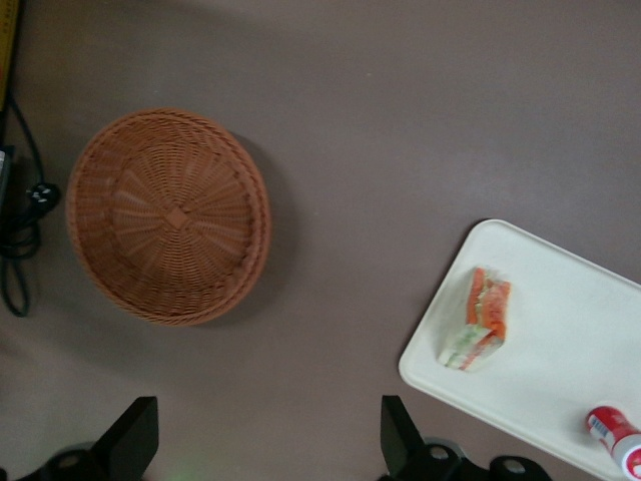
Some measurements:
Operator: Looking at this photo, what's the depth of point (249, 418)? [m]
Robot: 0.612m.
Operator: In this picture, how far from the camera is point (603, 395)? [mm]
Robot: 532mm.
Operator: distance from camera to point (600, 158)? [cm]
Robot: 49.1cm.
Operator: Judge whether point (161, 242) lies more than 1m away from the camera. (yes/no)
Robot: No.
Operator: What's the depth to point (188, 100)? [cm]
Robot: 54.5cm.
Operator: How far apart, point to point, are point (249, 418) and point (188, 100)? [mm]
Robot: 487mm.
